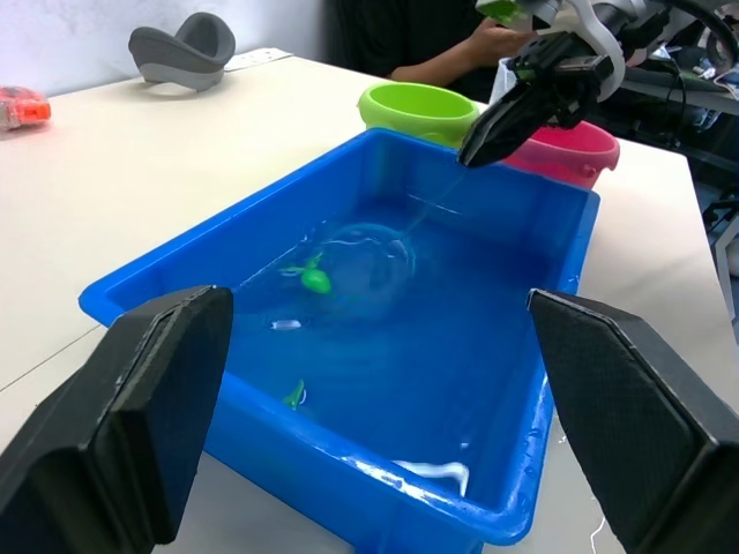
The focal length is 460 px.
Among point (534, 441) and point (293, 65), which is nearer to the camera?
point (534, 441)

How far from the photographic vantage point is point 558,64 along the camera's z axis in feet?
0.908

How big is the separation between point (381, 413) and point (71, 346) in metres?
0.180

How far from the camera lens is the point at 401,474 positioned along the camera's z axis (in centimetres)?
14.1

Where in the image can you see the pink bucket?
(567,148)

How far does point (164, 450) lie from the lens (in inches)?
2.40

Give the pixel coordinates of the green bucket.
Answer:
(418, 107)

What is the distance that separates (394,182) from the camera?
391 millimetres

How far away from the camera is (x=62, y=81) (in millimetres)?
598

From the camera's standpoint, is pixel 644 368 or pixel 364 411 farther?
pixel 364 411

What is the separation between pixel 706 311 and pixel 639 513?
39.1 centimetres

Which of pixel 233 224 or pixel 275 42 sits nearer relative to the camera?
pixel 233 224

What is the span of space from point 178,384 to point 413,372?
0.201 metres

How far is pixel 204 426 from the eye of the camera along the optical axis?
0.080 meters

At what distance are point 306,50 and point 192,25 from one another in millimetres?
293

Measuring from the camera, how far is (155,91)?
2.121 ft

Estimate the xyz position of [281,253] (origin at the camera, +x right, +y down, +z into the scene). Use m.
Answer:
(-0.059, -0.015, 0.314)

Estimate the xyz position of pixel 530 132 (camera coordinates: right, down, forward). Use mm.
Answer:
(110, -96, 301)

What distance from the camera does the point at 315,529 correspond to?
0.636 feet
